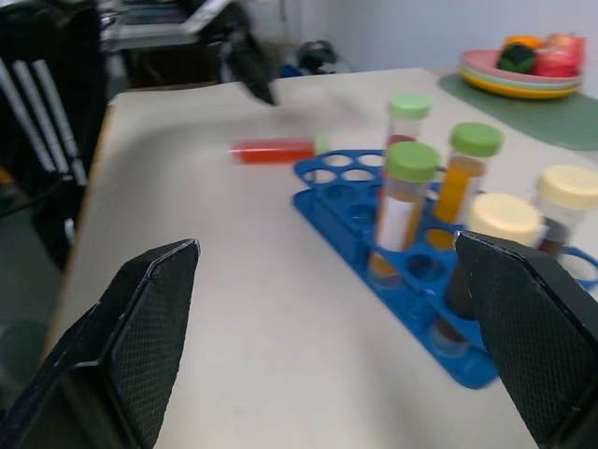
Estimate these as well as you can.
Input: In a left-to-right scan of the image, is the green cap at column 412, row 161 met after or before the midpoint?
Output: after
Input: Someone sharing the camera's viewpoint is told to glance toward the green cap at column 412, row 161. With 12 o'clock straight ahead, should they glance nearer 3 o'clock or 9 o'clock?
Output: 3 o'clock
